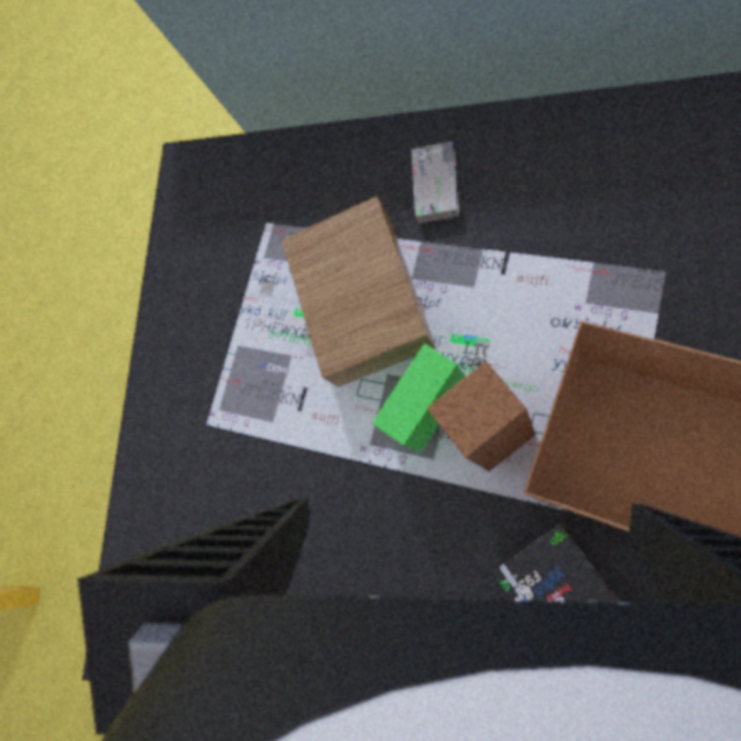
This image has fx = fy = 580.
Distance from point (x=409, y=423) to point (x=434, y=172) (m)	0.294
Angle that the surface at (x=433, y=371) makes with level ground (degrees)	0
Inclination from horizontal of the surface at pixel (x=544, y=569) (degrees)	0
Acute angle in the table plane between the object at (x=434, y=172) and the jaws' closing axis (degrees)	86
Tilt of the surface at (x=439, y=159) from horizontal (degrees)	0
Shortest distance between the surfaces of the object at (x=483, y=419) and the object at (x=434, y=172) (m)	0.212
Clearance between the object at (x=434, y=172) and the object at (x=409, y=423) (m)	0.164
